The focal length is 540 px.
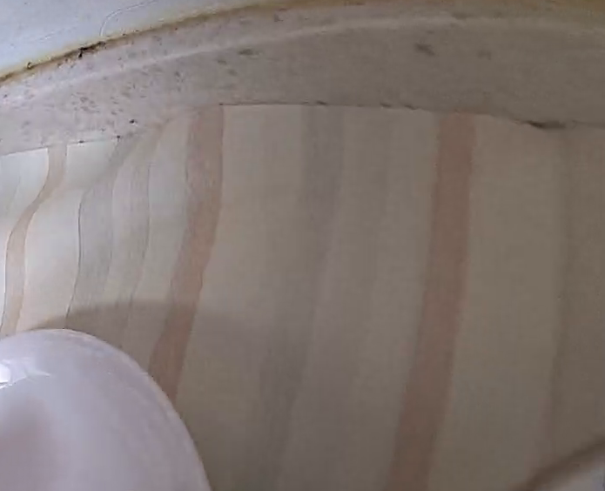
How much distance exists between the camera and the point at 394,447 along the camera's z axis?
0.129 metres

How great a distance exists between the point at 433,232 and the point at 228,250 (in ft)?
0.206

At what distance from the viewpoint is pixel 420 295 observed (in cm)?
14.1

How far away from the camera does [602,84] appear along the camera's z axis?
0.412ft

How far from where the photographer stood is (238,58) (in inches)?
6.05

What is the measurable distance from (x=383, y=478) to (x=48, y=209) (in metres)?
0.166

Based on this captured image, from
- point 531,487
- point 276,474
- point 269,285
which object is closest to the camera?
point 531,487

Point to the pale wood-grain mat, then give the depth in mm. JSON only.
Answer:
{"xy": [408, 272], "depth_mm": 145}

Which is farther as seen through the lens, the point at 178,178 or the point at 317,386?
the point at 178,178

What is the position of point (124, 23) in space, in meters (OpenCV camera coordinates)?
(-0.053, -0.075, 0.158)

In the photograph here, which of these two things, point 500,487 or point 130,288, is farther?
point 130,288

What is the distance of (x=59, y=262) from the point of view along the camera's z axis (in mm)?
193

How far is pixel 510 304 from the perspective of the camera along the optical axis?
5.23 inches

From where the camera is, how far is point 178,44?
0.510ft

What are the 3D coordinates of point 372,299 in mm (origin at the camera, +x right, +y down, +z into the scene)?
(19, 14, 146)

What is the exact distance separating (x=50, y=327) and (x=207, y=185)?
8.0 centimetres

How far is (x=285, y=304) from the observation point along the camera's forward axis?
0.504ft

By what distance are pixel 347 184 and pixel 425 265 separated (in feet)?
0.112
